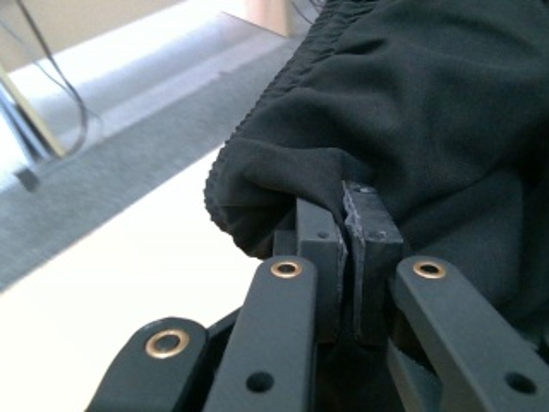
Which one is more distant from the lens: the surface at (402,199) or the surface at (107,54)?
The surface at (107,54)
What is the distance between the camera and the black garment seen at (464,129), in meters?
0.117 m
Roughly how far is the black garment seen at (464,129) from the surface at (438,129) in the actual scene, in meters?
0.008 m
What's the range from the camera to the surface at (168,72), in meters?
1.735 m
Range to the surface at (282,167), in meters?
0.106 m
